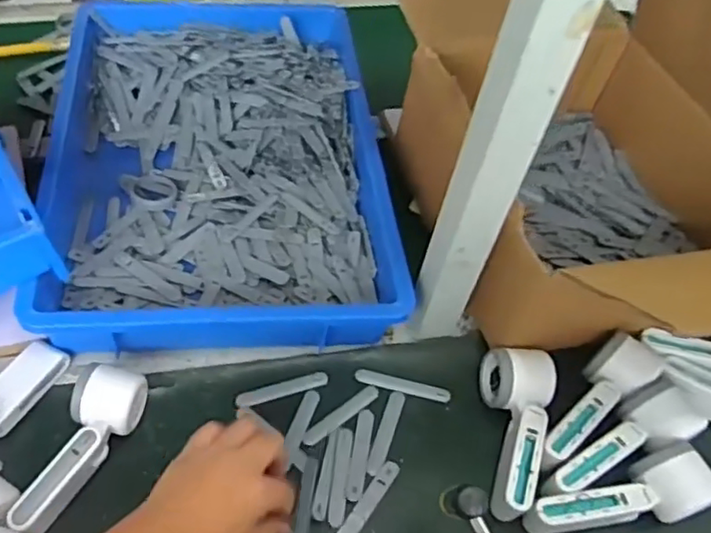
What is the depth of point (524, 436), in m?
0.56
